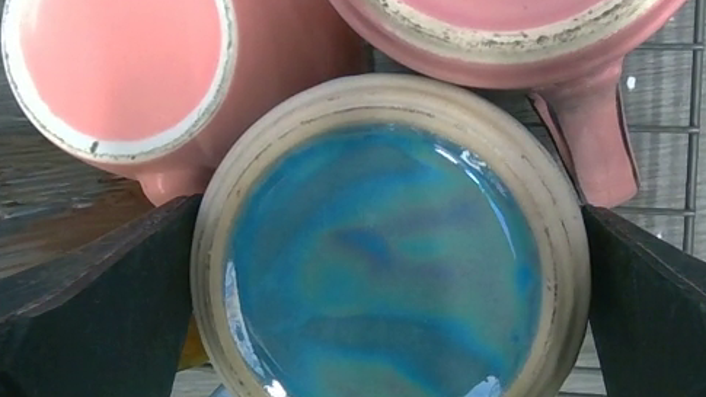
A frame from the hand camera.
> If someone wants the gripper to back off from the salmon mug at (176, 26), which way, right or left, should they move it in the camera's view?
right
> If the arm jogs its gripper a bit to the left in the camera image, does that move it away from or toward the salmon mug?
toward
